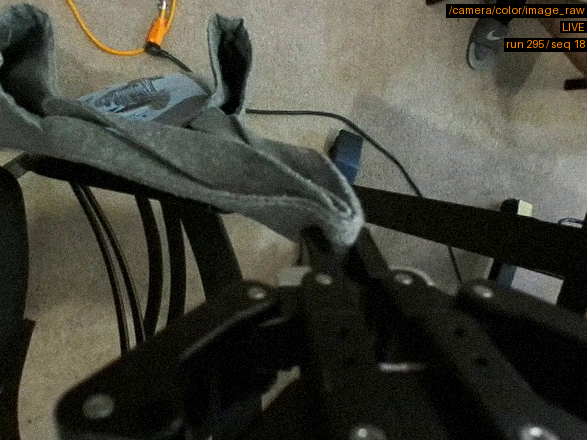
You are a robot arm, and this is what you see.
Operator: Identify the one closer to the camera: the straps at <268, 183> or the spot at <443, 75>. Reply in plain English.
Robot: Looks like the straps at <268, 183>.
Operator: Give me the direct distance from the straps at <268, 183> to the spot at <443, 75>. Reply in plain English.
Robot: The distance is about 1459mm.
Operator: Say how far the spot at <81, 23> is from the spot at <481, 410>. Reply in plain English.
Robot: ~1100mm
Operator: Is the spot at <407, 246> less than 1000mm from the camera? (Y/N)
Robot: N
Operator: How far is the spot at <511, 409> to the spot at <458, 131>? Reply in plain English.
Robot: The distance is about 1582mm.
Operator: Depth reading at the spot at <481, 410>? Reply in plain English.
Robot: I'd estimate 79mm.
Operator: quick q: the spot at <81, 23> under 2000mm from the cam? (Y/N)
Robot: Y
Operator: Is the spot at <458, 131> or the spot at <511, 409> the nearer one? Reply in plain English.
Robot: The spot at <511, 409> is closest.
